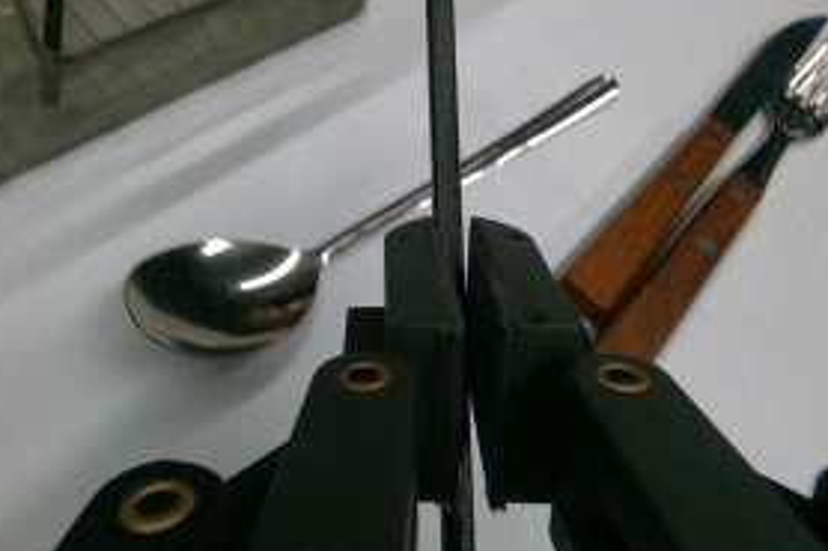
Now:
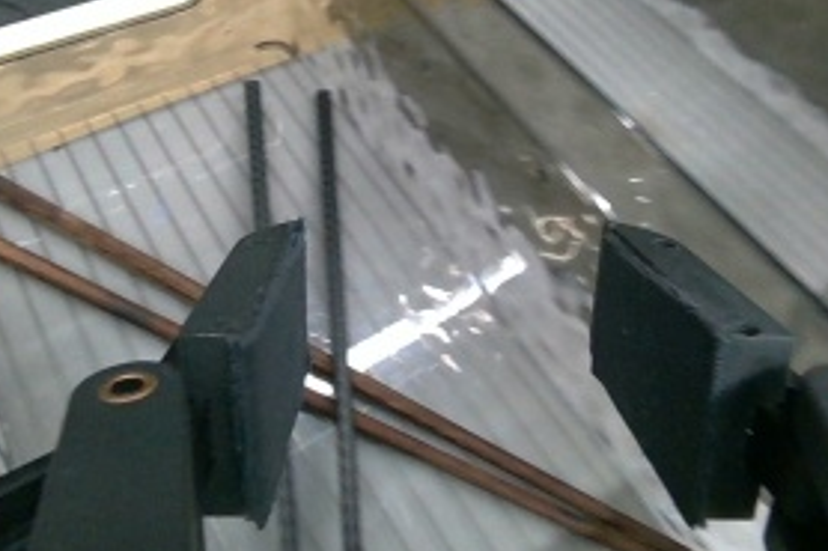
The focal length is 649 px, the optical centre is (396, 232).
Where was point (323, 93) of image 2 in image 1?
out of view
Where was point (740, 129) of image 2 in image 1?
out of view
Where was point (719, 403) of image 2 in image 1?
on the gripper
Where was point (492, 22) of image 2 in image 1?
out of view
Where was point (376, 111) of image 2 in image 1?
out of view
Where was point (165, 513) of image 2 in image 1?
on the gripper
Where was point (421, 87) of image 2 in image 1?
out of view
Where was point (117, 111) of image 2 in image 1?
out of view
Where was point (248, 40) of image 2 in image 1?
out of view
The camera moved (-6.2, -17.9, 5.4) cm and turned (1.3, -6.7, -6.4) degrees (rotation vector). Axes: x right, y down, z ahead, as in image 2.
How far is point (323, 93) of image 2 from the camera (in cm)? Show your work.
In image 1: out of view, so can't triangulate
Depth by eye: about 26.1 cm
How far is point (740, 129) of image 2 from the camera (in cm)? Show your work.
In image 1: out of view, so can't triangulate
Depth by eye: about 28.8 cm
